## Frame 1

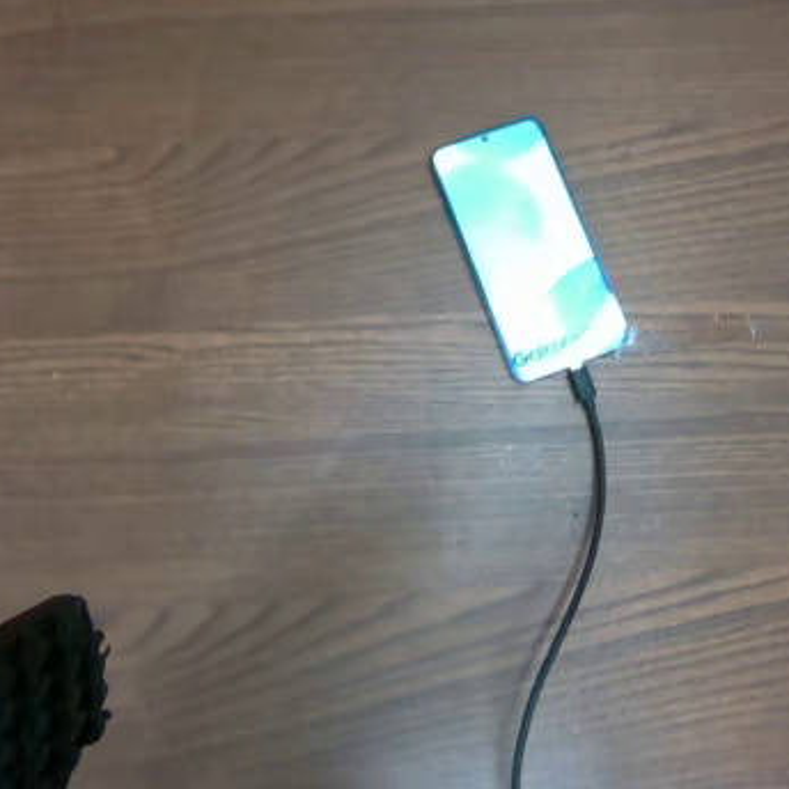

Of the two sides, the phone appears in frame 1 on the right.
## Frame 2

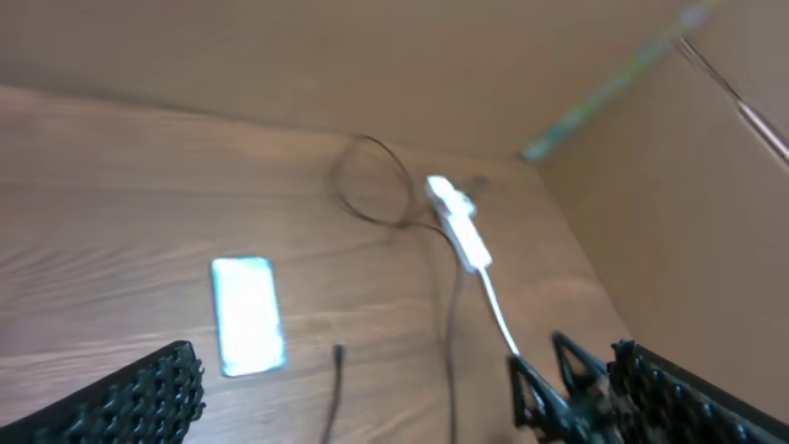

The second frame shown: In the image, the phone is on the left.
